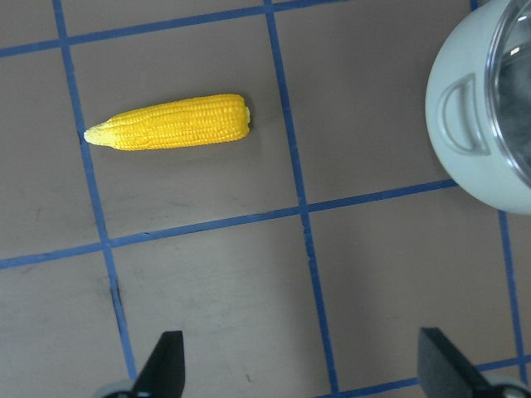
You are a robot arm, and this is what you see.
The lateral correction needed for the corn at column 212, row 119 is to the left.
The lateral correction needed for the pot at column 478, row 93 is to the right.
The lateral correction needed for the lid is to the right.
In the gripper frame, the vertical correction needed to align with the pot is 0.133 m up.
